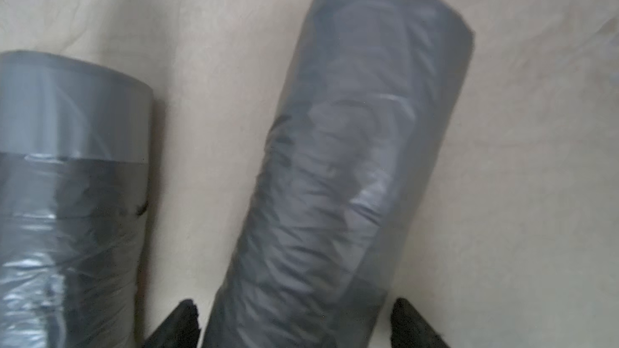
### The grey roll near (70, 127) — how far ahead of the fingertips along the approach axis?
0.8 inches

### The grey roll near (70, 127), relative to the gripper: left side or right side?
Left

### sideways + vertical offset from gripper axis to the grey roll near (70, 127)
Left: 2.8 inches, up: 2.2 inches

